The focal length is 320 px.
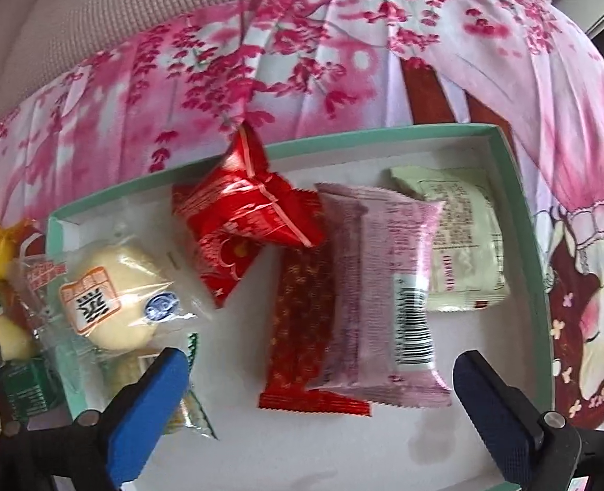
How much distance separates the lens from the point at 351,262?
0.138 m

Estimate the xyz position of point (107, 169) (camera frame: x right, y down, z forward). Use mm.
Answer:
(-142, -56, 197)

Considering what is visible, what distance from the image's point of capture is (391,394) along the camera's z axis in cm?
13.0

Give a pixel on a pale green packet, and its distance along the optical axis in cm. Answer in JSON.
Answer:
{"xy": [458, 239], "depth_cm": 16.0}

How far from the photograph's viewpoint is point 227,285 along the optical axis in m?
0.166

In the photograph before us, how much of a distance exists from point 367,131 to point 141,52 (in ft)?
0.684

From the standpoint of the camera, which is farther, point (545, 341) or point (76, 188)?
point (76, 188)

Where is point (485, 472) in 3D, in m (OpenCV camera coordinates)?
(0.127, 0.159, 0.155)

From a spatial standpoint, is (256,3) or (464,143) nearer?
(464,143)

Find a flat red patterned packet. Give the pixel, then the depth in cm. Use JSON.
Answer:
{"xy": [303, 337], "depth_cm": 16.3}

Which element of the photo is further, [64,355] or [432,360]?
[64,355]

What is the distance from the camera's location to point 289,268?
6.76 inches

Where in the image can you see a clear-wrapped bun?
(115, 301)

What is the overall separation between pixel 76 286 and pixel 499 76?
320 millimetres

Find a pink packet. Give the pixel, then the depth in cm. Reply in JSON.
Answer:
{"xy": [379, 301], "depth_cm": 12.8}

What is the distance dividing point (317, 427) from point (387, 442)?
45 millimetres

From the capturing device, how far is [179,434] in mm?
170

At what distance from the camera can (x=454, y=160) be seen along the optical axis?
7.29 inches

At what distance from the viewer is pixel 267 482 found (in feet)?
0.537

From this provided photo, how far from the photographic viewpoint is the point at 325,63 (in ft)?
0.656

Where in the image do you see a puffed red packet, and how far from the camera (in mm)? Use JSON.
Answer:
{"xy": [239, 217], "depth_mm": 136}

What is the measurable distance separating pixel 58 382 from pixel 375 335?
9.14 inches
